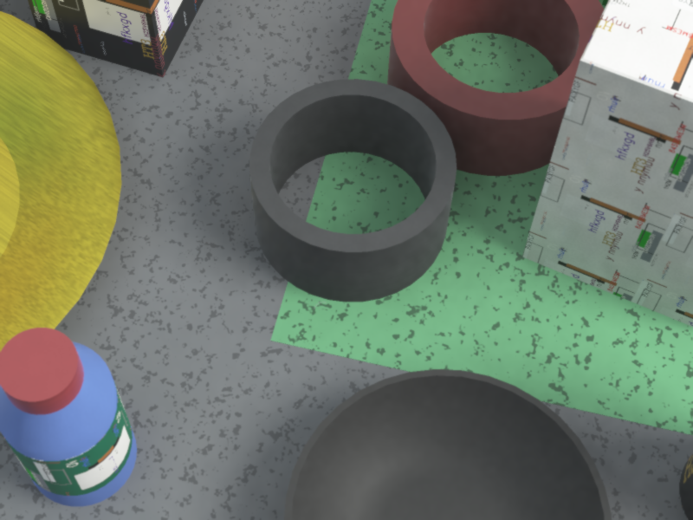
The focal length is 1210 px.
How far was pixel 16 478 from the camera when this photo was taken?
0.528m

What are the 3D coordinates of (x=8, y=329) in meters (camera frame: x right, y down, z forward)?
(-0.152, 0.031, 0.546)

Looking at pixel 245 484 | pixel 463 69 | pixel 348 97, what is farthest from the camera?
pixel 463 69

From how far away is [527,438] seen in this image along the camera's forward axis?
52.0 centimetres

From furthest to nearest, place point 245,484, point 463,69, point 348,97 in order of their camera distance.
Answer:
point 463,69 → point 348,97 → point 245,484

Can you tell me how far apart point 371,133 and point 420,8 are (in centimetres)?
6.6

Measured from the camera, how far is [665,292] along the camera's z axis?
1.818ft

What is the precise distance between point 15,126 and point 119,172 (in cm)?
6.8

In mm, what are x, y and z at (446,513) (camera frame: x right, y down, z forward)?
(43, 108, 519)

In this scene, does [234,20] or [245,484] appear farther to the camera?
[234,20]

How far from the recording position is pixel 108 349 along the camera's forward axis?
0.558 metres

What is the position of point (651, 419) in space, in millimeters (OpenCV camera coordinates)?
(137, 72, 546)

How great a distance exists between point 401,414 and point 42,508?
0.524 feet

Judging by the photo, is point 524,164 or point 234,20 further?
point 234,20

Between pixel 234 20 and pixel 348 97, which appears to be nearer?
pixel 348 97

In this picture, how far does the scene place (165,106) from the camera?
24.62 inches

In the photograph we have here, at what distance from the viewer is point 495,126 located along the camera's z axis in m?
0.571

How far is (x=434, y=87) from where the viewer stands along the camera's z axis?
57.4cm

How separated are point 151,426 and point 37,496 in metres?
0.056

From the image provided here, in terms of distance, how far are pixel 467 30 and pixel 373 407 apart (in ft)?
0.761

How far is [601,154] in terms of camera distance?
0.493 m

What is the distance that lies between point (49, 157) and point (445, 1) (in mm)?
213

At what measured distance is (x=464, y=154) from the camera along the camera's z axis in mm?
596
